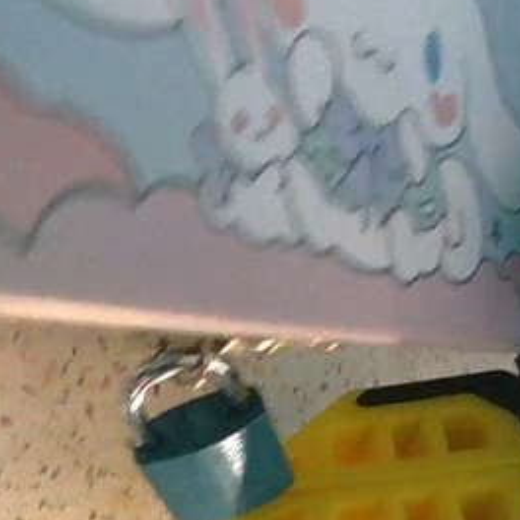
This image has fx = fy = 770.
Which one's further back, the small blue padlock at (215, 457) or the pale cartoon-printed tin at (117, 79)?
The small blue padlock.
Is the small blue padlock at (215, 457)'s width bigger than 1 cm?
yes
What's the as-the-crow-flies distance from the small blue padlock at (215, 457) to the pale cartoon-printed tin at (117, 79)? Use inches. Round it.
Close to 3 in.
